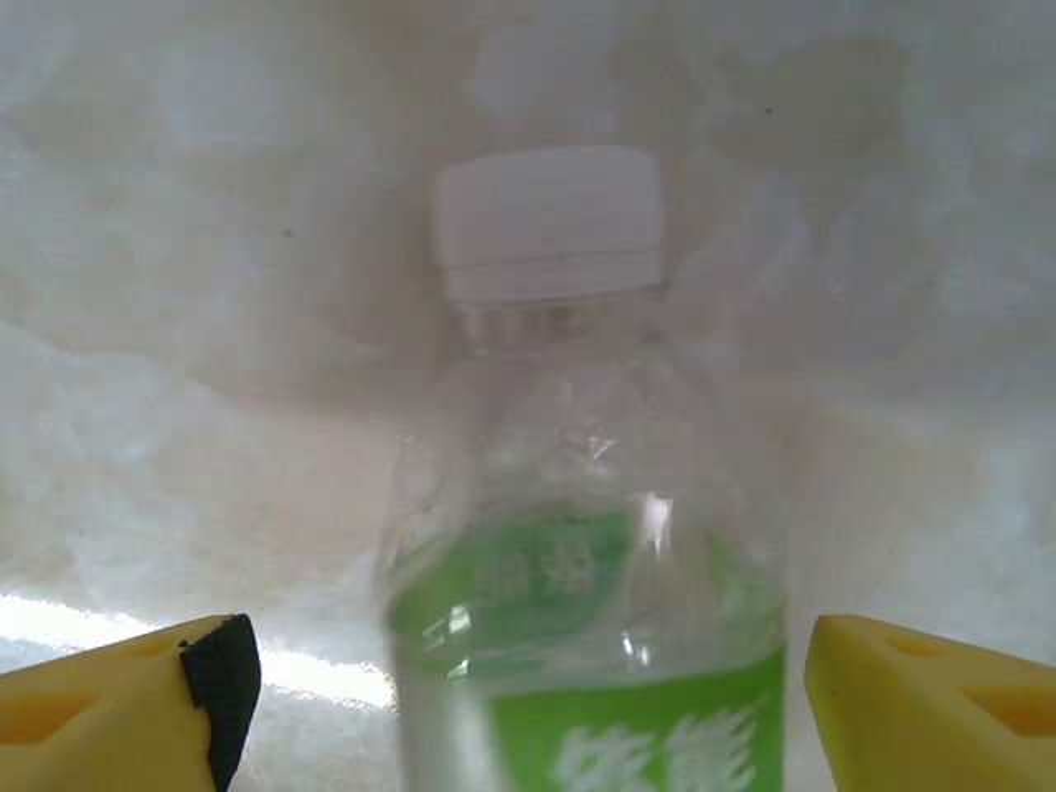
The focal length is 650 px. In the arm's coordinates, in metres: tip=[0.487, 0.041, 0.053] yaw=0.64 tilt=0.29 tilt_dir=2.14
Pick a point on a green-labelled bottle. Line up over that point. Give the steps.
Green-labelled bottle: at (578, 644)
Spot straight below the gripper: (529, 597)
Offset right in the picture ≈ 0.008 m
Offset up in the picture ≈ -0.007 m
Picture right, in the arm's axes = (cos(yaw), sin(yaw)) = (cos(0.64), sin(0.64)) = (0.802, 0.597)
Picture up, in the arm's axes = (-sin(yaw), cos(yaw)) = (-0.597, 0.802)
Move = offset right · picture right + offset up · picture up = 0.008 · (0.802, 0.597) + (-0.007) · (-0.597, 0.802) = (0.011, -0.001) m
New position = tip + move = (0.487, 0.041) + (0.011, -0.001) = (0.498, 0.040) m
Distance to move = √(0.011² + (-0.001)²) = 0.011 m
Already lined up (within 0.02 m)? 0.011 < 0.02, so yes
